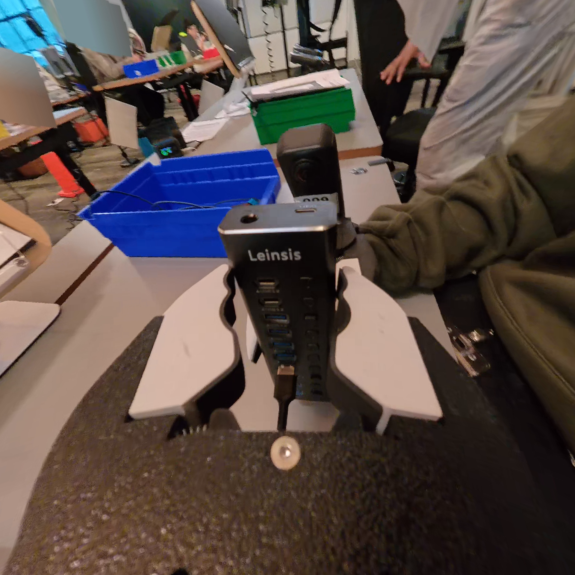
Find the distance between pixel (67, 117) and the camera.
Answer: ~62.5 inches.
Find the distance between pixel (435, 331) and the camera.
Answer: ~10.8 inches.
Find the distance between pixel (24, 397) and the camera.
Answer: ~11.9 inches.
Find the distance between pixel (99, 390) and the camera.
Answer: ~2.5 inches.
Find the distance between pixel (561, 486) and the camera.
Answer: ~7.8 inches.
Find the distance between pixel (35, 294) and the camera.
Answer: ~17.4 inches.
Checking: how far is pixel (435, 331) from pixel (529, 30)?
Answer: ~33.8 inches.
